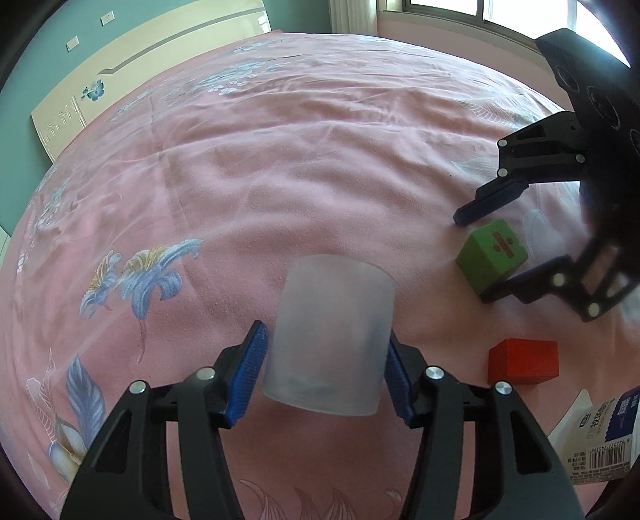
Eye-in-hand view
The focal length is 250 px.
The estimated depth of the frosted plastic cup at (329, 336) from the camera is 7.7 cm.
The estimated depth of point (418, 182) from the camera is 16.4 cm.
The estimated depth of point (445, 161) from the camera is 17.4 cm.
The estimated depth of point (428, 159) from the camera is 17.5 cm.
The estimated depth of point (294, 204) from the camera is 15.7 cm.
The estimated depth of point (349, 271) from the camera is 9.1 cm.
